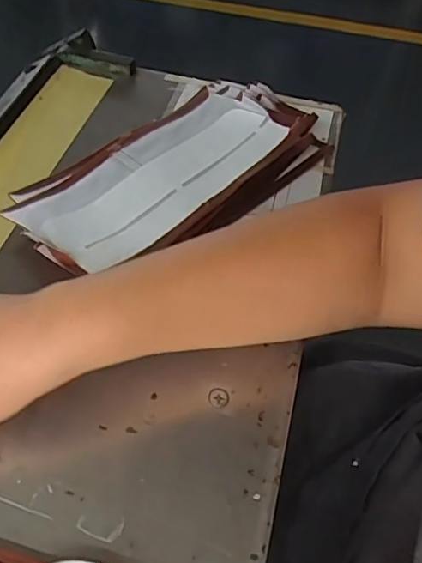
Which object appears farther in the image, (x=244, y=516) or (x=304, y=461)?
(x=304, y=461)

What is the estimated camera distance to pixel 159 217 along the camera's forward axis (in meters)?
0.384

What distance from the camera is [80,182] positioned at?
1.315 feet

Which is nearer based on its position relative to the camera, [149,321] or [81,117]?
[149,321]

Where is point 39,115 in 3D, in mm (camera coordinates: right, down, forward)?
(-160, -155, 482)

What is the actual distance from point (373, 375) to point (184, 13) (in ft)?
7.045

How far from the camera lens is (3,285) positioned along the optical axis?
41.2cm

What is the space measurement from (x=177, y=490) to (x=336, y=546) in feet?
0.445

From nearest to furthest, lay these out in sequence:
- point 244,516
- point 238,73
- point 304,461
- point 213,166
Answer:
point 244,516, point 213,166, point 304,461, point 238,73

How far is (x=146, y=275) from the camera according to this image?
29.4 cm

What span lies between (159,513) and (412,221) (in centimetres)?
20.6

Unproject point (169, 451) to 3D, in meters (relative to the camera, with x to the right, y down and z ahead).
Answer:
(-0.024, 0.096, 0.311)

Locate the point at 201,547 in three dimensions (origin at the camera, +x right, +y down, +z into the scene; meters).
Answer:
(-0.005, 0.136, 0.286)

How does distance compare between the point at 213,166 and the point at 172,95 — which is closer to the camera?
the point at 213,166

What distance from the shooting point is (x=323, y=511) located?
0.411 m

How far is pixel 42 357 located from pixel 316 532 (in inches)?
9.83

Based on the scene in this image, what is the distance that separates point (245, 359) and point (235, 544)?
4.15 inches

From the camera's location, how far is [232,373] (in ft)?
1.127

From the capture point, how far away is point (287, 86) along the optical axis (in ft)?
9.109

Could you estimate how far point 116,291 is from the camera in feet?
0.929

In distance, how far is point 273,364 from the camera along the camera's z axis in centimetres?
34.9

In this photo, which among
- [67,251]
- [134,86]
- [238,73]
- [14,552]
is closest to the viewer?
[14,552]

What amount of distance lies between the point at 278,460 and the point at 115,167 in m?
0.240
